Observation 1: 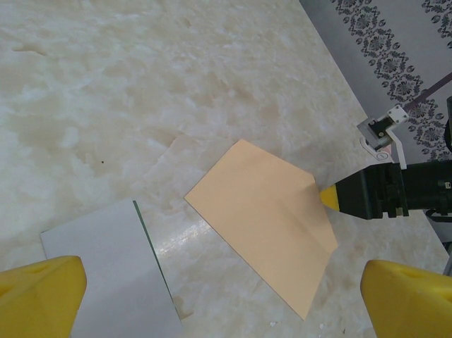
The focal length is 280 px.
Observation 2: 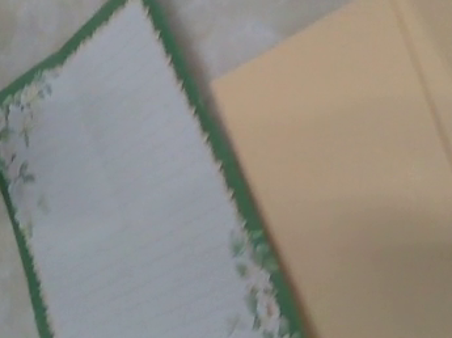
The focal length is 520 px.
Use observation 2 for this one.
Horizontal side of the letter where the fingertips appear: right
